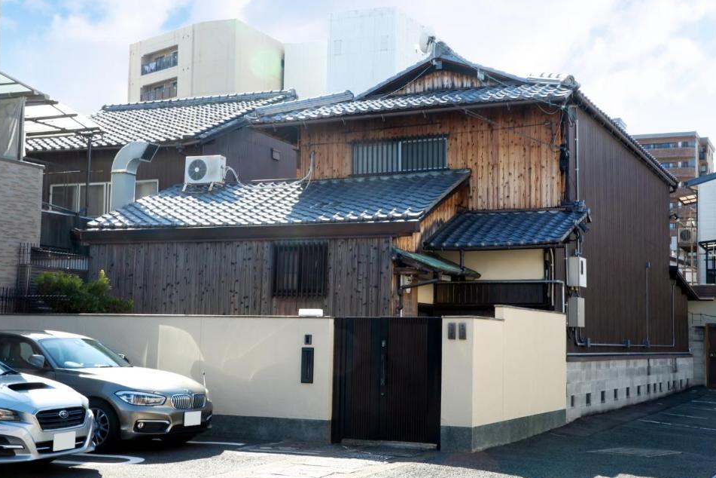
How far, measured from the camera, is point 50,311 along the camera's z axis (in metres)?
16.5

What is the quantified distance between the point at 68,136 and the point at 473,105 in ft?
38.8

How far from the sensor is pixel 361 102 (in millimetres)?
21017

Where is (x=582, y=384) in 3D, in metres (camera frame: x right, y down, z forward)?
(4.60, 2.98, 17.90)

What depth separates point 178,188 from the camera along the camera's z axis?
68.8 ft

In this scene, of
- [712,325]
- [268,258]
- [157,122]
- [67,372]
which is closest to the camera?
[67,372]

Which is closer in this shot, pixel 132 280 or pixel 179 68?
pixel 132 280

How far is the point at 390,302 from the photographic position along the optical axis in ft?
51.4

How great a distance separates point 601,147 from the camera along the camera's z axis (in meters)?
21.0

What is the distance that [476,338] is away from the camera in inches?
476

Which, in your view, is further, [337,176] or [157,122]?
[157,122]

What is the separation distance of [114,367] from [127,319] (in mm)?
1919

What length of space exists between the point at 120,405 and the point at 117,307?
5.90 metres

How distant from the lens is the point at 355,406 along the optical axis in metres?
12.5

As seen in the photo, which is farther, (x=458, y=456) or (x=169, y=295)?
(x=169, y=295)

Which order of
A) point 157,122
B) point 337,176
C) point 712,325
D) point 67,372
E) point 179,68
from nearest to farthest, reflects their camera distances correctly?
point 67,372 < point 337,176 < point 157,122 < point 712,325 < point 179,68

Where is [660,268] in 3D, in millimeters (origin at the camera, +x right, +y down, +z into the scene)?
(9462, 906, 27309)

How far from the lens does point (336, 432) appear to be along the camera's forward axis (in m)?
12.5

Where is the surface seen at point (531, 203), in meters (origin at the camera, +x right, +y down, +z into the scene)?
(3.73, -0.75, 18.82)

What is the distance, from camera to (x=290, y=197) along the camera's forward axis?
1892 cm

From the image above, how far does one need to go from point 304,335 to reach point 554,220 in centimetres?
691

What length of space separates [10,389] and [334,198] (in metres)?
9.76

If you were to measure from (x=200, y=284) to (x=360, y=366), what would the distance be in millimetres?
6020
